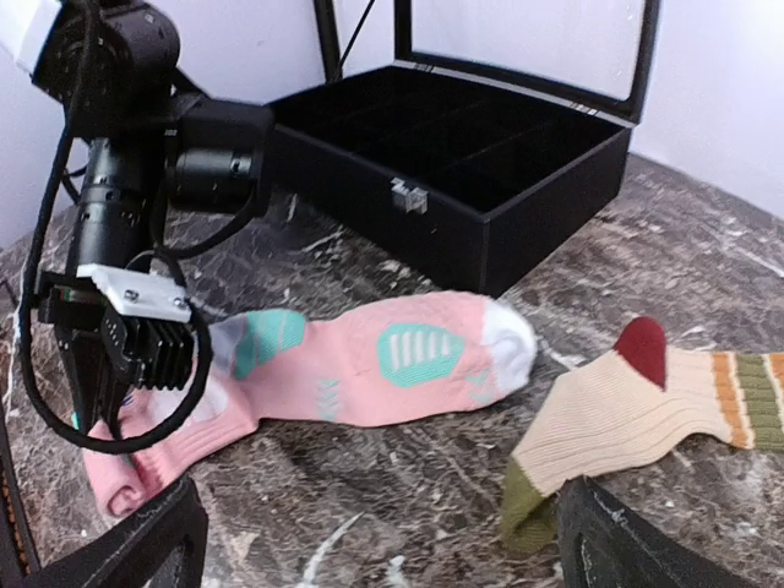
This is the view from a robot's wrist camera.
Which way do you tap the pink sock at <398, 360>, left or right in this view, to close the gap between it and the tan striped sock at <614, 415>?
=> Right.
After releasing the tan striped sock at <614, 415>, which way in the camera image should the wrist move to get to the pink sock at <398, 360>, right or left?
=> Left.
